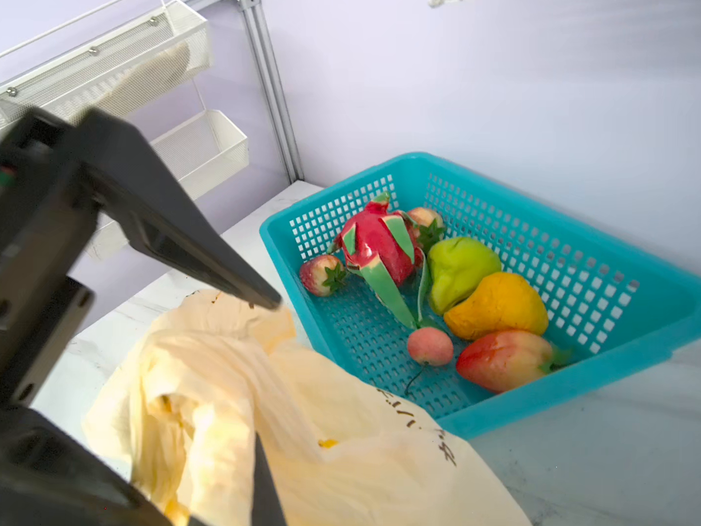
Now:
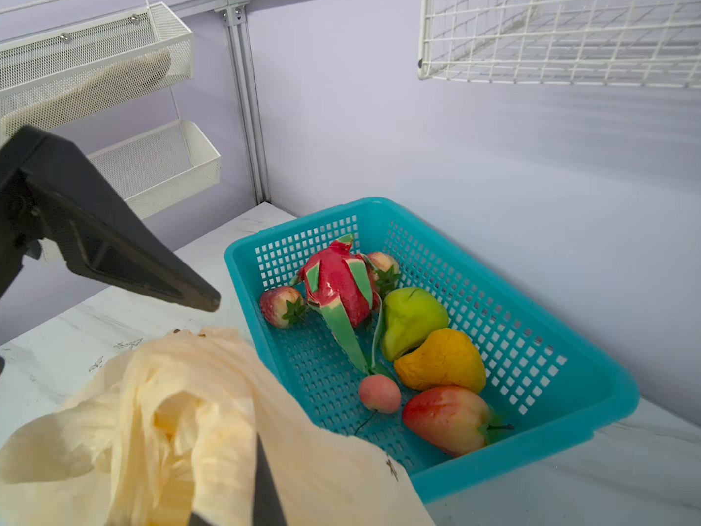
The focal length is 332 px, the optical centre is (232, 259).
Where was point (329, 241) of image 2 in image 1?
[364, 204]
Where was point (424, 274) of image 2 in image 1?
[470, 223]
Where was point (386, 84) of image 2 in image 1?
[408, 32]
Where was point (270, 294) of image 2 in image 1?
[309, 264]
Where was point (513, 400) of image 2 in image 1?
[583, 339]
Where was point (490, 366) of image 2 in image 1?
[552, 306]
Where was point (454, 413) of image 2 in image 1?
[511, 355]
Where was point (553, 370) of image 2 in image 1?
[625, 299]
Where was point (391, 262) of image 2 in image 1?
[433, 216]
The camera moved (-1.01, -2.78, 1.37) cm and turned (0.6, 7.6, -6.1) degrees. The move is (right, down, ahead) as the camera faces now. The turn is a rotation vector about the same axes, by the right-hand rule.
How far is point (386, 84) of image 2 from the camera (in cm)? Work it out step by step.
Same point in image 1: (408, 32)
Lens distortion: small, but non-square pixels can throw off triangulation
Depth by eye ≈ 44.6 cm
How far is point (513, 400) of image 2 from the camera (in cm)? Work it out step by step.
Same point in image 1: (583, 339)
Lens distortion: small, but non-square pixels can throw off triangulation
Depth by eye ≈ 33.3 cm
